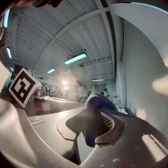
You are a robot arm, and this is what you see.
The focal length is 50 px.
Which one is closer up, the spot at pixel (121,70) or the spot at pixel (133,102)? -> The spot at pixel (133,102)
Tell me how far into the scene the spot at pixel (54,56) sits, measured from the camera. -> 2.2 m
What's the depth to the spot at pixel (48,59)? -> 2.4 m
